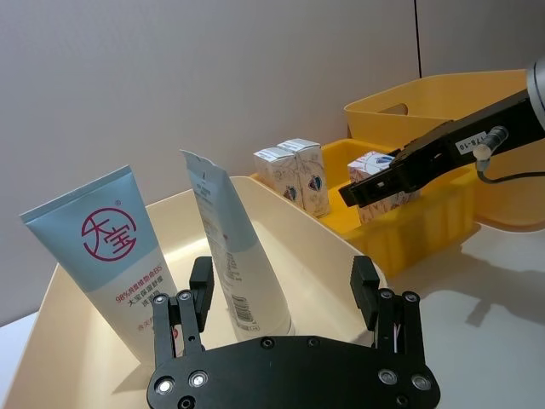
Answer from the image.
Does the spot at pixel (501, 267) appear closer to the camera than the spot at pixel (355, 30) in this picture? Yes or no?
yes
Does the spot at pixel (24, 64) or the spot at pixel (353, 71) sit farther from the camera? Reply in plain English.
the spot at pixel (353, 71)
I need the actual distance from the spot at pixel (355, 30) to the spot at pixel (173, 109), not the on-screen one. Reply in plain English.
The distance is about 0.297 metres.
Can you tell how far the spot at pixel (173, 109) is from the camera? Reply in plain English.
The depth is 0.437 metres.
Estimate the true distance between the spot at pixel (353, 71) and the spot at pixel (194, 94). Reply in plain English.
Around 0.251 metres, point to point.
